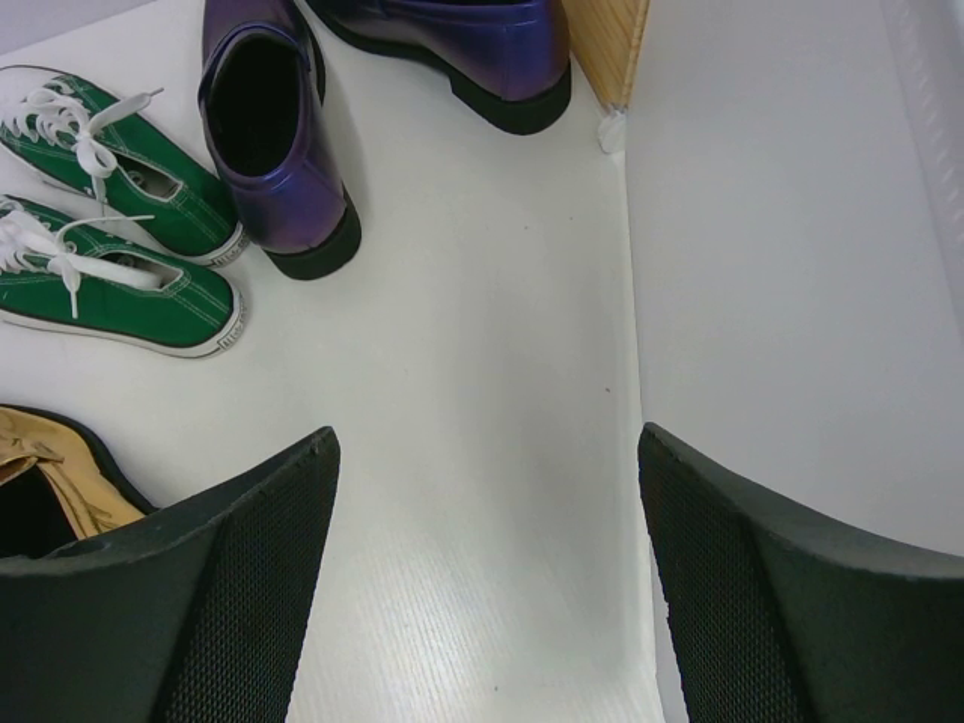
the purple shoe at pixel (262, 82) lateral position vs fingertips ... 16 centimeters to the left
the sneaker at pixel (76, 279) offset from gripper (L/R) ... 27 centimeters to the left
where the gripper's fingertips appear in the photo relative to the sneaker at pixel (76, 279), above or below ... below
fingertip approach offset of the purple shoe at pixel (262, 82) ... 33 centimeters
